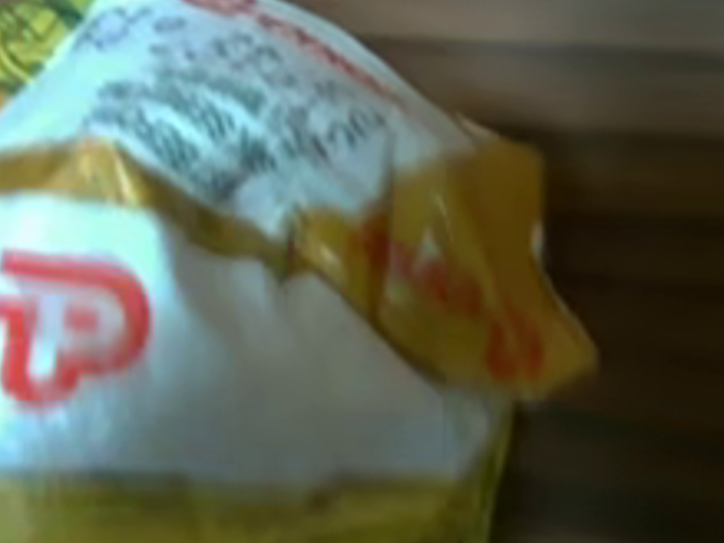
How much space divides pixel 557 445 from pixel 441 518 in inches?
1.03

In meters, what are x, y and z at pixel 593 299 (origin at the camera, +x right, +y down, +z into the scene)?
(0.023, 0.003, 0.102)

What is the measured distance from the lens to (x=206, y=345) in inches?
2.59

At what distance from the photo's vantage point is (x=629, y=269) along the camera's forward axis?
101 mm

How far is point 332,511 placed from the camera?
0.072m

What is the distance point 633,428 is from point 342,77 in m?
0.045

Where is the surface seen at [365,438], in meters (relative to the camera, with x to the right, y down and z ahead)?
(0.000, 0.012, 0.074)

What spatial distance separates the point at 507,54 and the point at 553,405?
0.034 meters

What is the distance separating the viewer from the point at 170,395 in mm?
65

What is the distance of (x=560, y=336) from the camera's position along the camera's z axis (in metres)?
0.097

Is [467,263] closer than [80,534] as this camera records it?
No

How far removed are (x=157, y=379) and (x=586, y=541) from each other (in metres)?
0.056

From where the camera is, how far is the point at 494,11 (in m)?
0.105

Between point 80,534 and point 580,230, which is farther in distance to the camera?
point 580,230

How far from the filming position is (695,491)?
9.9 cm

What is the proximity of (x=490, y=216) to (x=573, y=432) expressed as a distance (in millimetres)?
27

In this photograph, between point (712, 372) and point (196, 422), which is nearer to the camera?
point (196, 422)

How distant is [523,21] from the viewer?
0.104 m

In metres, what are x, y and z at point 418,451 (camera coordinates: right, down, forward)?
(0.004, 0.013, 0.078)

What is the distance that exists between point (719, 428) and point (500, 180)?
0.106ft

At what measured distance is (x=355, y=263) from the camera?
0.074 meters
